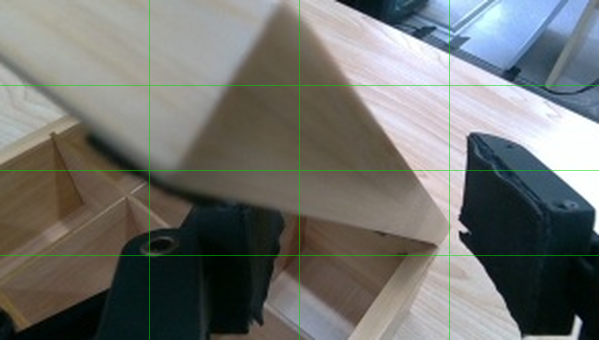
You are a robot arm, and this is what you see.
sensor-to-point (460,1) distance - 2011 mm
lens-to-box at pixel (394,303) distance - 213 mm
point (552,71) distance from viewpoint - 1538 mm
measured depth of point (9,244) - 293 mm
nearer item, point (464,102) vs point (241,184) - point (241,184)
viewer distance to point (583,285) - 67 mm
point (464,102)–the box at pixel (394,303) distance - 289 mm
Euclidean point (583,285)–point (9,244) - 317 mm
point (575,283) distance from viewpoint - 69 mm
